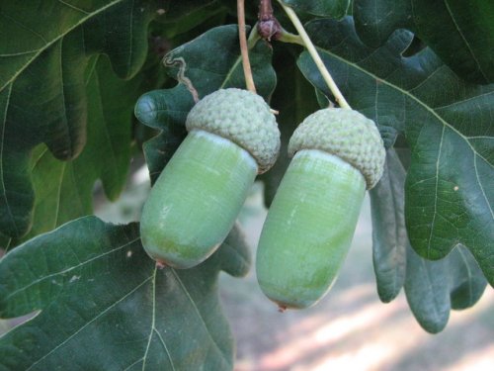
(1) Report the depth value at the acorn cap seen at (343, 139). A rough figure will do. Tell me briefly.
Solution: Roughly 170 millimeters from the viewpoint.
(2) In this picture, how far from the camera is the green oak leaf seen at (94, 157)? A rough figure will do. Answer in a sentence.
Solution: Its depth is about 239 millimeters.
(3) Checking: how far is the green acorn seen at (317, 205) from my camera right now? A rough figure will do. Answer in a sentence.
Solution: Its depth is about 164 millimeters.
(4) How far away from the viewer does the lobed leaf seen at (195, 84) sit? A rough figure will do. Answer in a sentence.
Solution: It's 192 millimeters away.
(5) distance camera the spot at pixel (225, 124)
A rough figure will do. Answer in a sentence.
Solution: The depth is 171 millimeters.
(6) Estimate the camera's range to the spot at pixel (302, 250). A rough figure will do. Tell me briefly.
Solution: 160 millimeters from the camera.
(7) Judging from the image, how far is the acorn cap seen at (343, 139) from the green oak leaf seen at (94, 157)? A rough figure will do. Tell me briefly.
Solution: Best guess: 85 millimeters.
